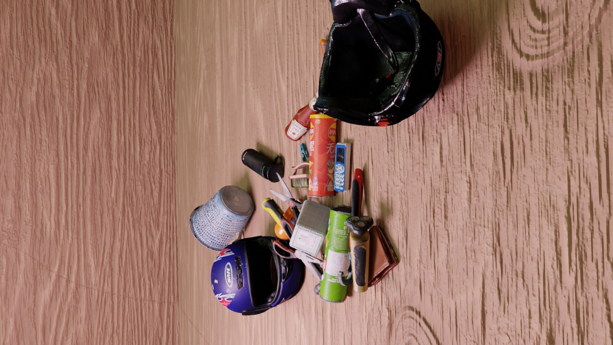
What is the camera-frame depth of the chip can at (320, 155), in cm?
115.5
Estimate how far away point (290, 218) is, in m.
1.308
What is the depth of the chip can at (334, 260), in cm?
108.6
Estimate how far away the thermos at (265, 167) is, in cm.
153.9
